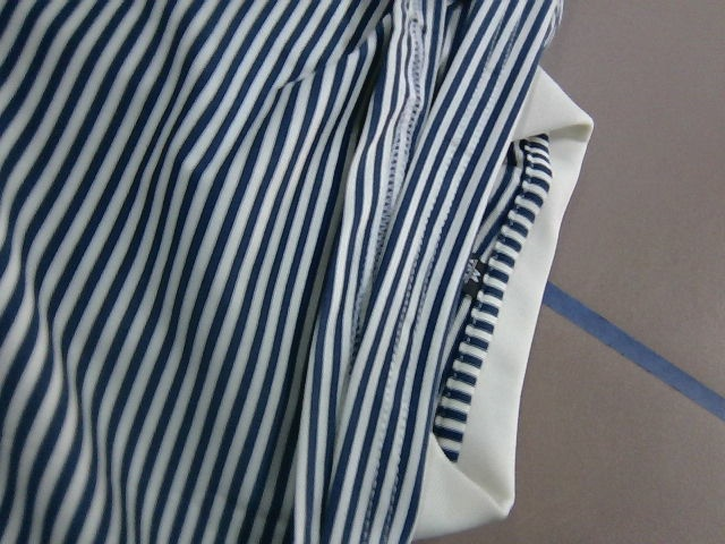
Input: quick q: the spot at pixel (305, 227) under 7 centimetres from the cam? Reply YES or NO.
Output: NO
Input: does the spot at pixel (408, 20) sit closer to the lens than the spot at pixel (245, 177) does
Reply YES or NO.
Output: NO
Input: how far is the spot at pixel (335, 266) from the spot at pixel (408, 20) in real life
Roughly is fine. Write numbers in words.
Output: ten centimetres
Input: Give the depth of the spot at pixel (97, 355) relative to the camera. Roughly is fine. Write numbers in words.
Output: fourteen centimetres
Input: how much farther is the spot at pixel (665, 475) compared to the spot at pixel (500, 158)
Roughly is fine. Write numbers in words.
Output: three centimetres
